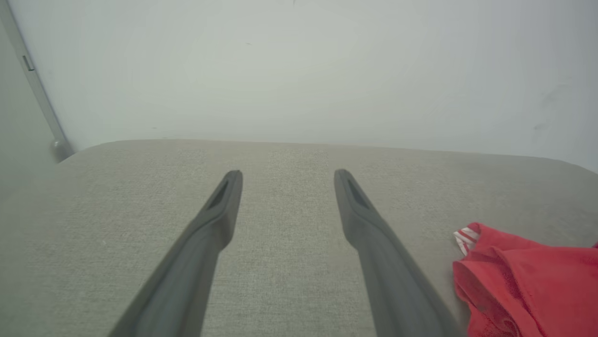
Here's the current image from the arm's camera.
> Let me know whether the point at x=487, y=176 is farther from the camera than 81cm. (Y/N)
N
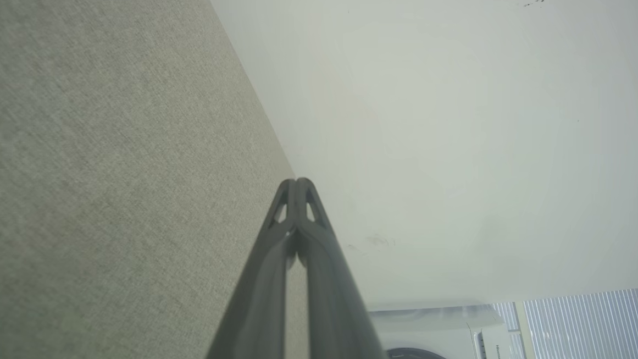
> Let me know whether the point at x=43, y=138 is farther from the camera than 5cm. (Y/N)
Y
